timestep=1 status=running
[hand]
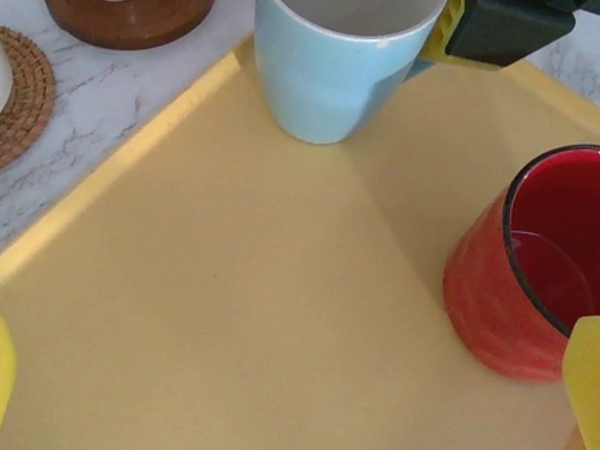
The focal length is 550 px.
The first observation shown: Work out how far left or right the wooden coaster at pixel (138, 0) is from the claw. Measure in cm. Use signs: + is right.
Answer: -9.6
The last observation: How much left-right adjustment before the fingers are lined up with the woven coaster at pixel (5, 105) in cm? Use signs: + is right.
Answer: -15.8
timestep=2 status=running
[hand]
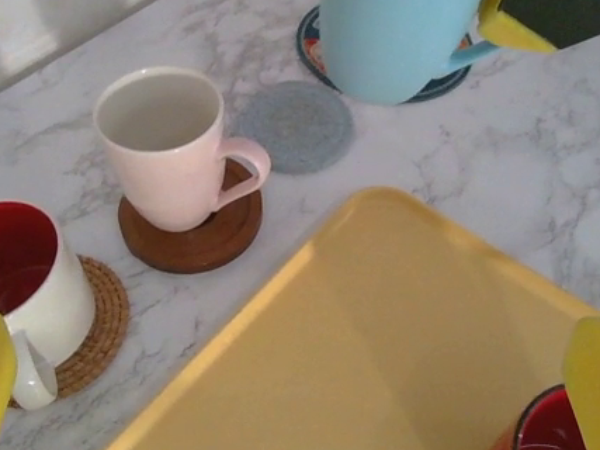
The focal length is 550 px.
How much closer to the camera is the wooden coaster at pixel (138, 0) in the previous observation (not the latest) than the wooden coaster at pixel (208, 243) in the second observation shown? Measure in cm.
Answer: 6.2
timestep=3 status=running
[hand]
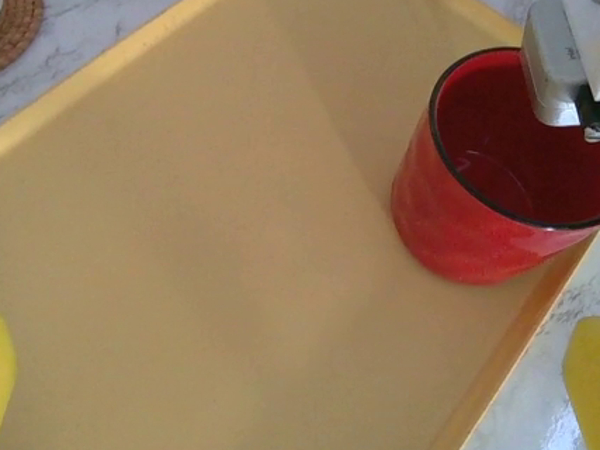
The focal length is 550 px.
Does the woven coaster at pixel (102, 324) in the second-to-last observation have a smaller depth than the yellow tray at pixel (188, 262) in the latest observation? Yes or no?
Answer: no
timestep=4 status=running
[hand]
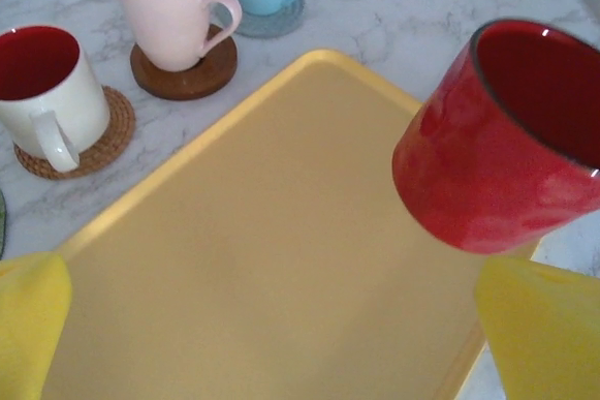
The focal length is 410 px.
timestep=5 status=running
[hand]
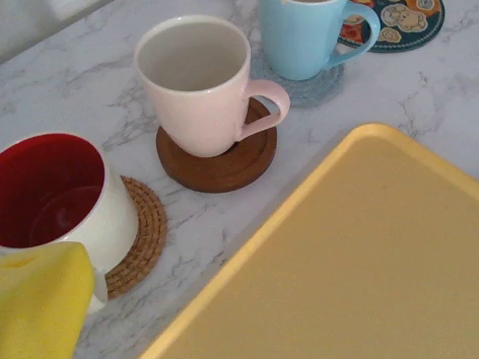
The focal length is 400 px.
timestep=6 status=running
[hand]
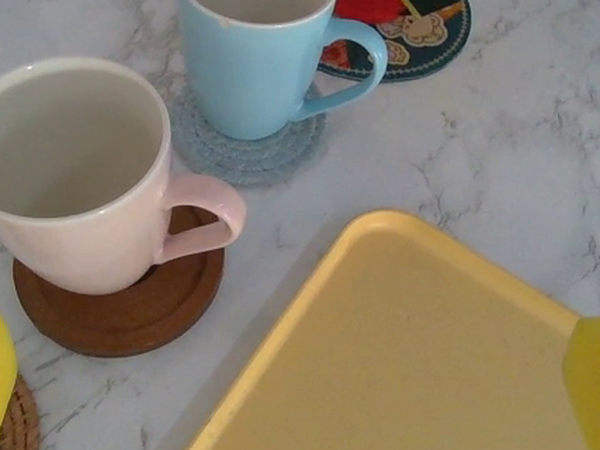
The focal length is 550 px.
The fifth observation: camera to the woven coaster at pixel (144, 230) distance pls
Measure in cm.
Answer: 31.5
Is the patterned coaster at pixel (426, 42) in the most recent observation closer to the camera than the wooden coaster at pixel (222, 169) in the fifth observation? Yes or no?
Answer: no
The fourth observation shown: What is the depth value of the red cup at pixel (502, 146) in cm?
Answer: 15.2
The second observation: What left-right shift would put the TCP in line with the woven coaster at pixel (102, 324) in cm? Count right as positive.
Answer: -12.5
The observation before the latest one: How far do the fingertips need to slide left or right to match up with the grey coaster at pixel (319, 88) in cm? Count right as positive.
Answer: 2.6
